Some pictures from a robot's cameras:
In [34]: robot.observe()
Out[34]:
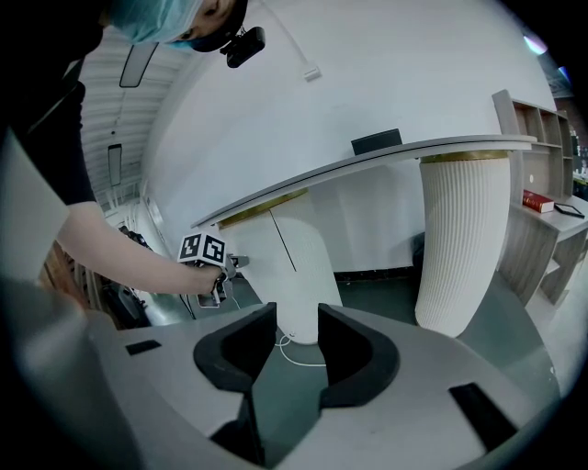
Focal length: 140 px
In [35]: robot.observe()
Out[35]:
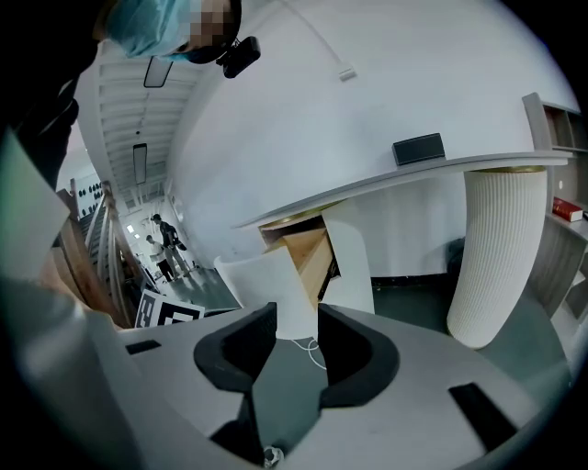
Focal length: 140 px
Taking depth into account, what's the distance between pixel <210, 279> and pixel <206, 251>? About 55.2 centimeters.
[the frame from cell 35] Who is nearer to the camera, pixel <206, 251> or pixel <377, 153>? Pixel <377, 153>.
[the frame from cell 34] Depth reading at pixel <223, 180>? About 103.0 centimeters.
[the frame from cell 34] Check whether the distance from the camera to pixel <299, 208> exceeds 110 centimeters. No.
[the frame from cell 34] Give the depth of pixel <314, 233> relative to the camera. About 50.9 centimeters.
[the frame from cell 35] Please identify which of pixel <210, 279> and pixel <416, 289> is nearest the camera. Pixel <416, 289>.
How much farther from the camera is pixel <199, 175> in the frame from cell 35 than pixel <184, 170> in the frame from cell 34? 30.4 centimeters.
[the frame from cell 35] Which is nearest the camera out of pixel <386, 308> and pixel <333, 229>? Pixel <333, 229>.
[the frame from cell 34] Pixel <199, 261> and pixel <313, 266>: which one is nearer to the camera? Pixel <199, 261>.
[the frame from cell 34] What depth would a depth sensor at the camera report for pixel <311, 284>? About 50.7 centimeters.
